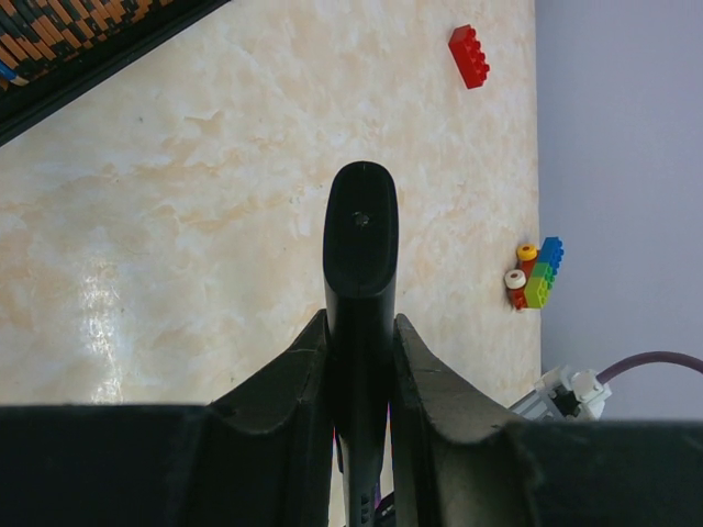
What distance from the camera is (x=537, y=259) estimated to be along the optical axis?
690 millimetres

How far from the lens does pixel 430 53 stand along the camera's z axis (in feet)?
1.646

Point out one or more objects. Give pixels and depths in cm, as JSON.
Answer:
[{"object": "remote control", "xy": [361, 240], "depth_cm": 9.8}]

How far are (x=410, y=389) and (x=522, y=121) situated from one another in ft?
2.386

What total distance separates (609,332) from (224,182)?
0.729m

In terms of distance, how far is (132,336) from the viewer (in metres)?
0.252

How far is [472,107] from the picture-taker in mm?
588

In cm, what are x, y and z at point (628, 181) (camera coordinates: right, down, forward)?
(45.3, -13.4, 76.2)

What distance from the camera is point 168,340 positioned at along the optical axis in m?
0.269

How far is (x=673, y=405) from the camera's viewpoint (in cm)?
73.3

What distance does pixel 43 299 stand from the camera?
22.0 cm

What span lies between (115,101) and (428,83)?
34.4 cm

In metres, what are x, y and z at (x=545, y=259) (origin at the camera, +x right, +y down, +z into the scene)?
(0.282, -0.006, 0.682)

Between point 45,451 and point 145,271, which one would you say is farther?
point 145,271

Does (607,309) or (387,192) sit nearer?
(387,192)

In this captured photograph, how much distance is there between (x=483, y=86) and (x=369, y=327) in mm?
593

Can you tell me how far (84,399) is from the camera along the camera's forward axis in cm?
23.4

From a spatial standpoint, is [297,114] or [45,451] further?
[297,114]
